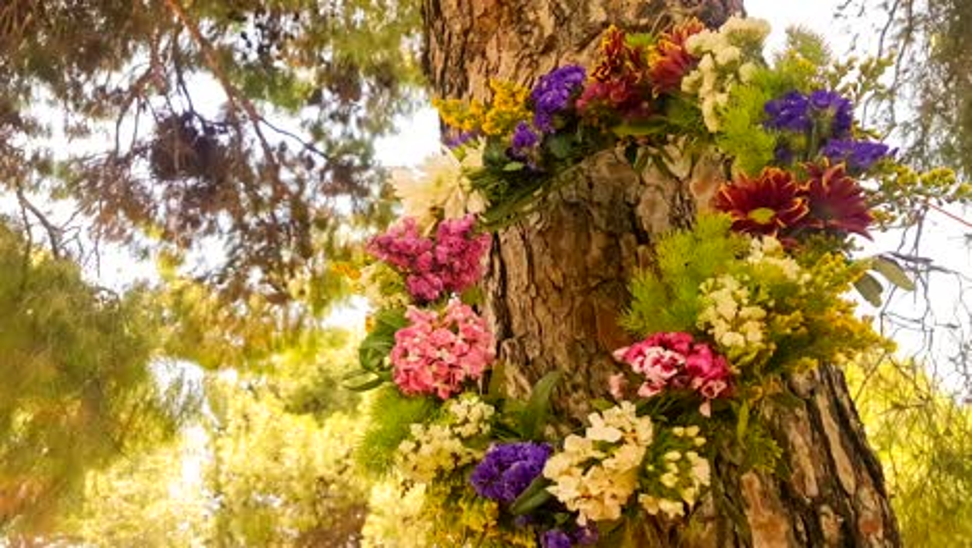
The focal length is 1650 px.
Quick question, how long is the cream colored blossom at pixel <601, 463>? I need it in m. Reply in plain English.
I'd say 0.077 m.
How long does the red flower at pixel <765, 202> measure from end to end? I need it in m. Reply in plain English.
Around 0.063 m, longest side.
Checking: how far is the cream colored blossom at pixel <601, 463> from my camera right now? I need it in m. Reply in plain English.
Its depth is about 1.069 m.
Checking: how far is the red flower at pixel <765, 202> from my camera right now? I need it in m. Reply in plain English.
The depth is 1.111 m.
